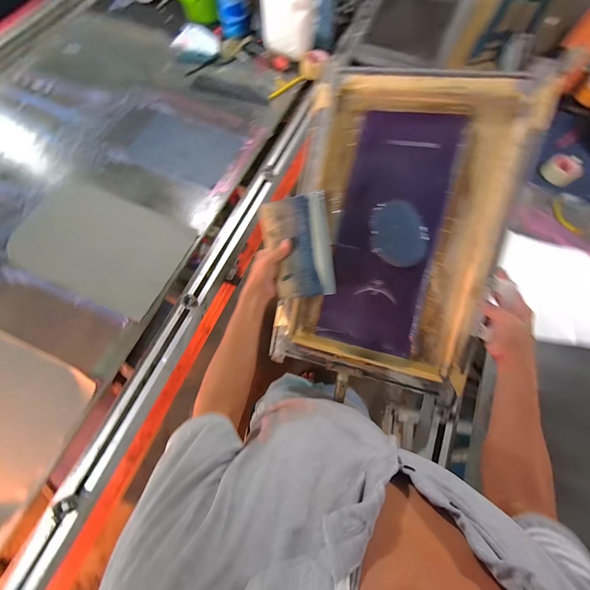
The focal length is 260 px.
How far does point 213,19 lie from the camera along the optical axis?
1051 mm

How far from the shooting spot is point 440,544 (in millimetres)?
191

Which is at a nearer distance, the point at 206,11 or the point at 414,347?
the point at 414,347

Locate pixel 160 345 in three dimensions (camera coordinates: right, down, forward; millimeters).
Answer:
(-355, 133, 673)

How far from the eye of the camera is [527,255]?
802 millimetres

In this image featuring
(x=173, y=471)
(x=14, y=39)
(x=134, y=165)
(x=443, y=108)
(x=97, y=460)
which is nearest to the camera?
(x=173, y=471)

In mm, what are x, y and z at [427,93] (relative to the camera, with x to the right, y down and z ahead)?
(260, -395, 502)

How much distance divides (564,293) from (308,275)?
82.6 centimetres

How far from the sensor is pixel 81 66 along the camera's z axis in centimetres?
100.9

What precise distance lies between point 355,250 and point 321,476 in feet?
1.473

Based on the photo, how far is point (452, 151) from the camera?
516 mm

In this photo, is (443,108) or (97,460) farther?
(97,460)

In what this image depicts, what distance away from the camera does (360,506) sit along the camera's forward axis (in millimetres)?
176

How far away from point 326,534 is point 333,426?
19.1 cm

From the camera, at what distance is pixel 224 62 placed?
104.6 cm

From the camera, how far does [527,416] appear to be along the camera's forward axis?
41.4cm

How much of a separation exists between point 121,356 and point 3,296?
600 mm

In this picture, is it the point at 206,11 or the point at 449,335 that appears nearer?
the point at 449,335

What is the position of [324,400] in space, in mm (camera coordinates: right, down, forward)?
(56, 203, 492)

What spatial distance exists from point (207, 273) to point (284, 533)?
65.8 centimetres

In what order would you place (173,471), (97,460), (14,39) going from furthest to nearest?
(14,39)
(97,460)
(173,471)

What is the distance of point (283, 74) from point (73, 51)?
32.62 inches

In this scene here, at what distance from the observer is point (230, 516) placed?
0.631ft
